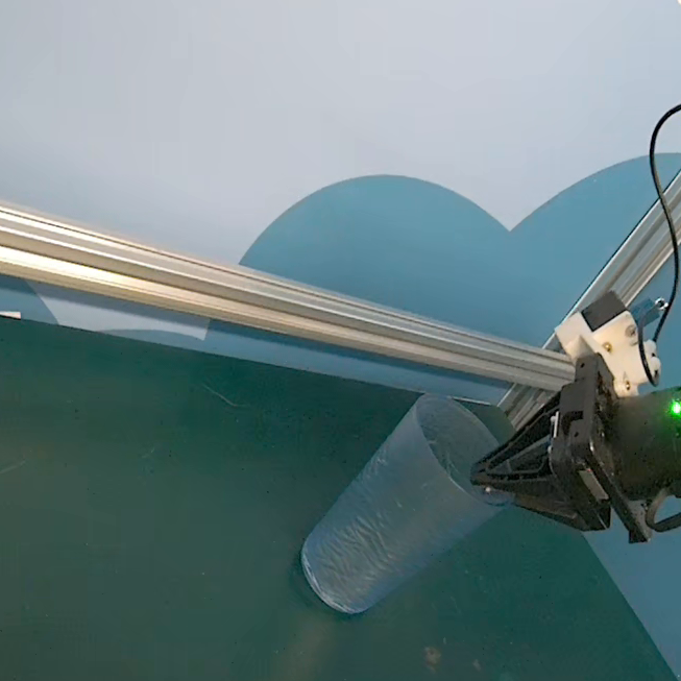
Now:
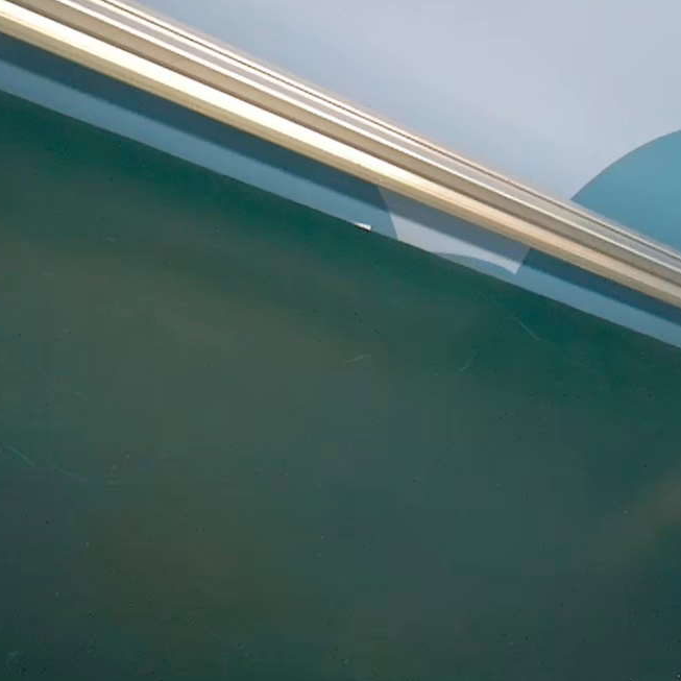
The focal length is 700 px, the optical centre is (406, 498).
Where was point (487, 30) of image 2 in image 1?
[98, 98]
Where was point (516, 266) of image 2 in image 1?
[203, 333]
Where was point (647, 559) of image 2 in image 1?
[377, 611]
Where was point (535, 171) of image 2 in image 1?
[201, 238]
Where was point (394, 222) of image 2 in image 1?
[44, 307]
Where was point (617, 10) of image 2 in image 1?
[237, 73]
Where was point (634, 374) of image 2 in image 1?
[346, 422]
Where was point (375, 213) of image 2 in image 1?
[17, 300]
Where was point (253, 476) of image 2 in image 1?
out of view
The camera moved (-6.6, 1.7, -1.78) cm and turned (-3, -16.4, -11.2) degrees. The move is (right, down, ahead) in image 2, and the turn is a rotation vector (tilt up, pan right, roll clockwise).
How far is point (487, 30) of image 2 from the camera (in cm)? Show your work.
Match in image 1: (98, 98)
Lens distortion: small, but non-square pixels can throw off triangulation
Estimated depth ≈ 45.8 cm
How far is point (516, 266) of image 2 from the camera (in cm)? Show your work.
Match in image 1: (203, 333)
Lens distortion: small, but non-square pixels can throw off triangulation
Estimated depth ≈ 60.4 cm
